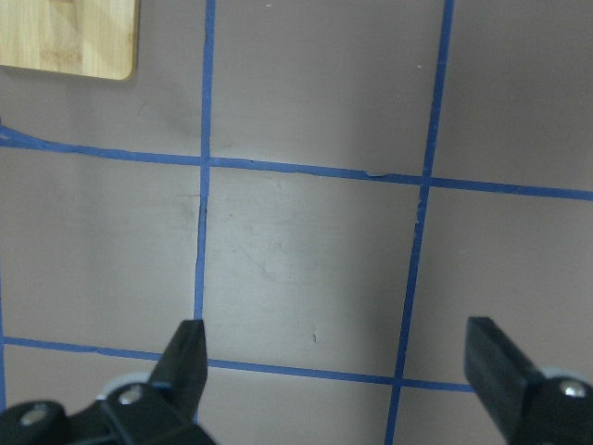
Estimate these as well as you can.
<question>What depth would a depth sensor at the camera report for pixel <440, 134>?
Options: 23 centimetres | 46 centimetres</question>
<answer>46 centimetres</answer>
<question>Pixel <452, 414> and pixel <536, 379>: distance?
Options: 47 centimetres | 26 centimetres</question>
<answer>47 centimetres</answer>
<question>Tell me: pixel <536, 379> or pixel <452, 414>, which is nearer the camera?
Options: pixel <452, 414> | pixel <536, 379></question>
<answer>pixel <536, 379></answer>
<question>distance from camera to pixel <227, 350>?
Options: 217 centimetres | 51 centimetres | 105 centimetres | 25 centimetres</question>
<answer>51 centimetres</answer>
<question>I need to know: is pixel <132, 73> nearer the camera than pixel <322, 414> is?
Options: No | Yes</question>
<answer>Yes</answer>
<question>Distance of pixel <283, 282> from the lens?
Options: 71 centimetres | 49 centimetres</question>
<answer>49 centimetres</answer>
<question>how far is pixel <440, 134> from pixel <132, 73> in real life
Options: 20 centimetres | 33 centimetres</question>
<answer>33 centimetres</answer>
